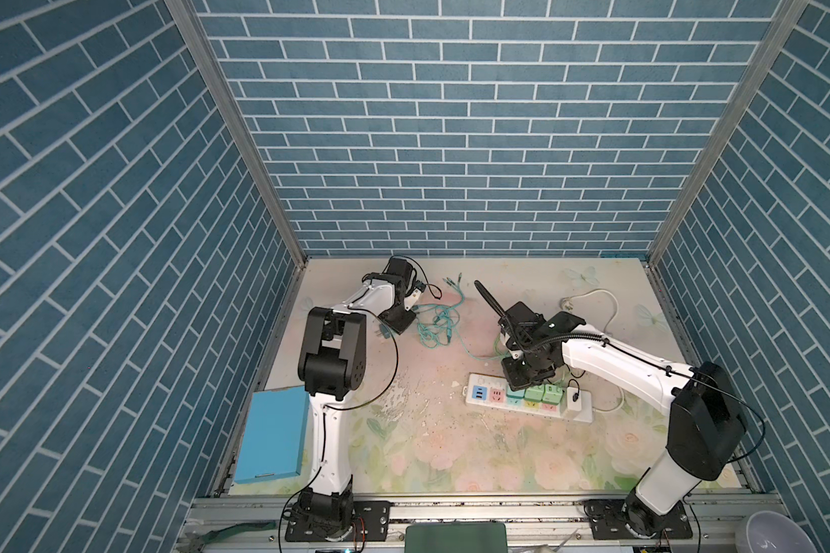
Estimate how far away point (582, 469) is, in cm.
82.2
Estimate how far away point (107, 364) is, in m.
0.586
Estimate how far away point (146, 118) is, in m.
0.661
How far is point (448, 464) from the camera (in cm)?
82.7
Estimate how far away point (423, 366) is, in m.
0.991
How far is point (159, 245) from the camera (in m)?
0.687
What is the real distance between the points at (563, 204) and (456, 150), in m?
0.366
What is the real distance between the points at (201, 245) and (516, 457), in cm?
83.8
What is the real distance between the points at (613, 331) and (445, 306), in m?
0.492
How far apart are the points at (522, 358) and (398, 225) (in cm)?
64.8
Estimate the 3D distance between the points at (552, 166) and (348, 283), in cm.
70.8
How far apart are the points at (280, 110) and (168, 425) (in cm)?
73.5
